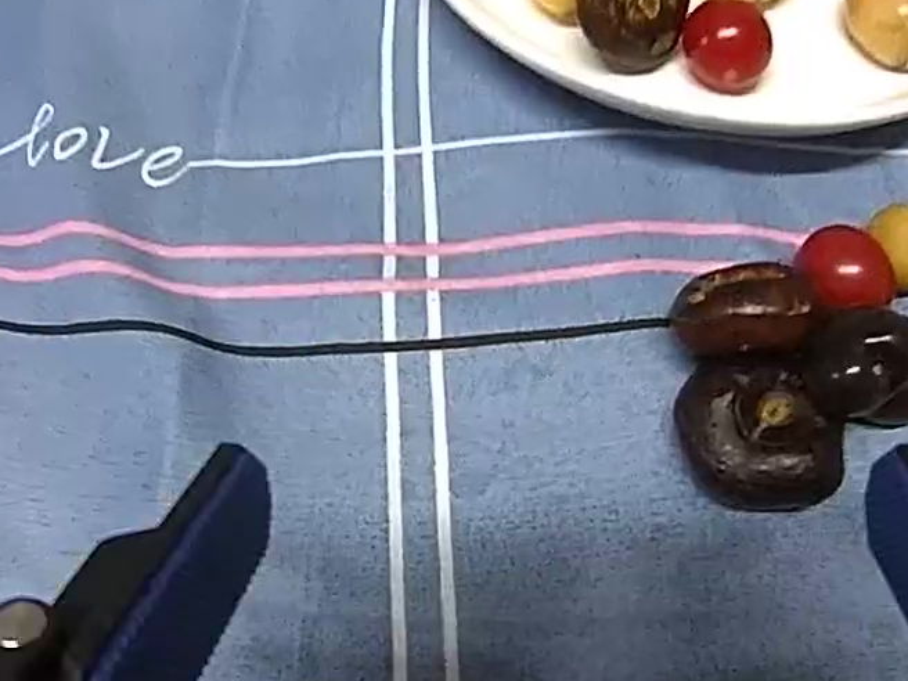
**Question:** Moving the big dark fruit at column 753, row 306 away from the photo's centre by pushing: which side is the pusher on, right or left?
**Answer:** Left

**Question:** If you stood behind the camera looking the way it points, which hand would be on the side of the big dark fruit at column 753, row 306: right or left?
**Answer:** Right

